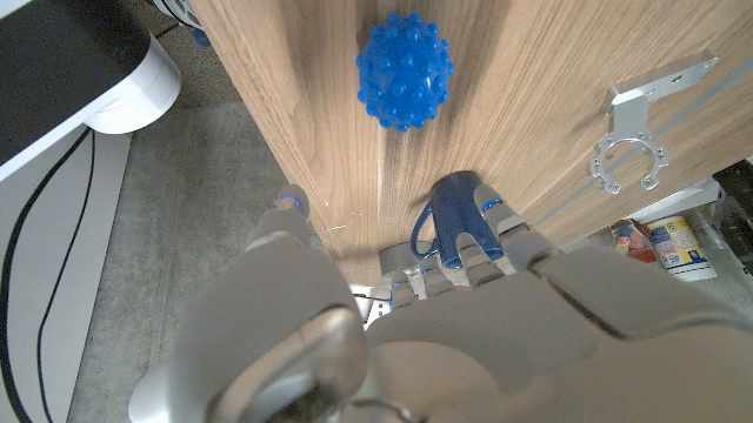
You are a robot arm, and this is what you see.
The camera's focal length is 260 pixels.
Please work out how wide the blue spiky stress ball is. Tell me briefly. Answer: Probably around 5.7 cm.
At what distance from the camera does the dark blue cup appear? Answer in a sentence. Answer: I'd estimate 32.3 cm.
The blue spiky stress ball is how far from the camera? Tell me briefly. Answer: About 14.7 cm.
Work out how far the metal hex wrench is from the camera's viewpoint. Answer in a sentence. Answer: The camera is 24.9 cm from the metal hex wrench.
